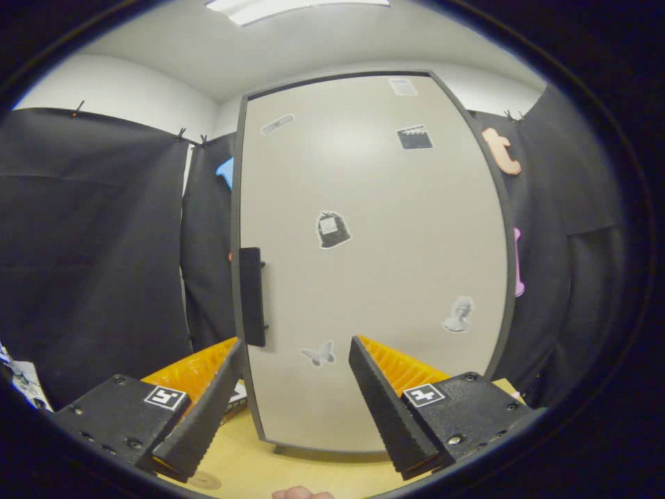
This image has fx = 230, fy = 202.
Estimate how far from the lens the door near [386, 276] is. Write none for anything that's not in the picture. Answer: It's 24 cm away.
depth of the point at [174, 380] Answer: 7 cm from the camera.
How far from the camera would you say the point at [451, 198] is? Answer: 22 cm, roughly.
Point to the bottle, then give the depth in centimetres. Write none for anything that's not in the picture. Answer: none
